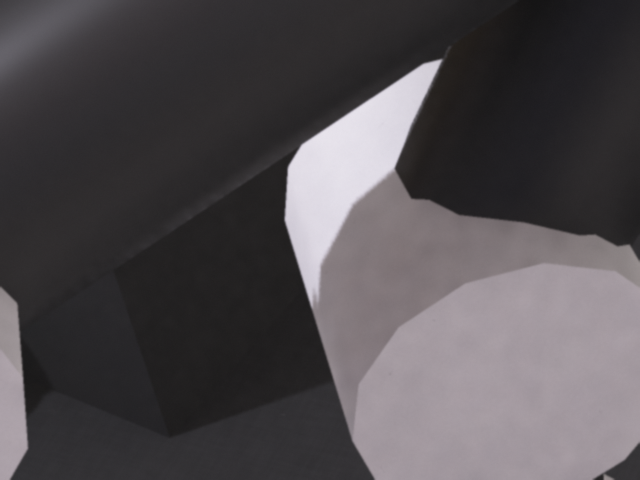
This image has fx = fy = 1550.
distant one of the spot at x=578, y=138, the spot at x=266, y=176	The spot at x=266, y=176.
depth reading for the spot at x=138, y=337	69.2 centimeters.
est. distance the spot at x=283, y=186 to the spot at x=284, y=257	3.9 centimeters.
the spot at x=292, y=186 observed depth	51.9 centimeters.
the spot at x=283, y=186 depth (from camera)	75.8 centimeters.
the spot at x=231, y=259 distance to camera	73.7 centimeters.
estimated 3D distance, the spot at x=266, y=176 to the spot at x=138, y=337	10.6 centimeters.
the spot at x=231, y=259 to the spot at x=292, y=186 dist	22.2 centimeters.
